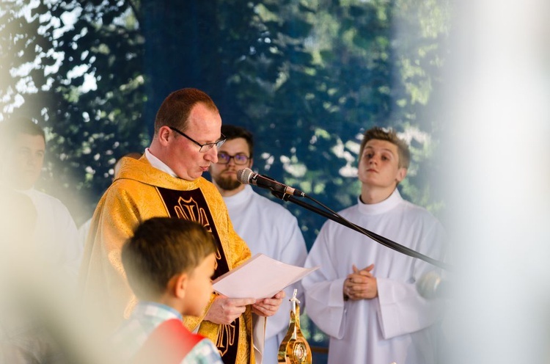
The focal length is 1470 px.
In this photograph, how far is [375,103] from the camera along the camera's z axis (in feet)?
34.8

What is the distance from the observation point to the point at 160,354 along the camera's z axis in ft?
11.9

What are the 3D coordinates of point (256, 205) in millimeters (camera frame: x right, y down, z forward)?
(-130, 166, 10266)

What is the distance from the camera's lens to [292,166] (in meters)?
10.9

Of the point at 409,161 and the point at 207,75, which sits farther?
the point at 207,75

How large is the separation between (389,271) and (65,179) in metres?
2.73

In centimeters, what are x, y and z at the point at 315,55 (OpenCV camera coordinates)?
(30, -94, 1091)

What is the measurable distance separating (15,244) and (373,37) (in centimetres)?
325

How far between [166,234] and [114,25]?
7.53 metres

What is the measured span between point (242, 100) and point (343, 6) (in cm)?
108

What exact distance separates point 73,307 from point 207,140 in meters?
2.97

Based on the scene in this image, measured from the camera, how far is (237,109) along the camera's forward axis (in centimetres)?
1121

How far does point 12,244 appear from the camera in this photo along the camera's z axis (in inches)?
345

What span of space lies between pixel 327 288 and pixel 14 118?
2586 millimetres

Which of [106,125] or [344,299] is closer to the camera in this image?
[344,299]

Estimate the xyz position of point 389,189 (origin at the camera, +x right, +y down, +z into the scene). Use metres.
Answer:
(0.74, 0.05, 9.52)

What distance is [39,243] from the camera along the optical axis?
9.24 metres

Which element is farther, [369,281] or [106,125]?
[106,125]

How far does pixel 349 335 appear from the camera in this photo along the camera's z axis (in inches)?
355

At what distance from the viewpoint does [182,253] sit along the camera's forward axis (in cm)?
376

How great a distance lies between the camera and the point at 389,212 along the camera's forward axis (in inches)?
375
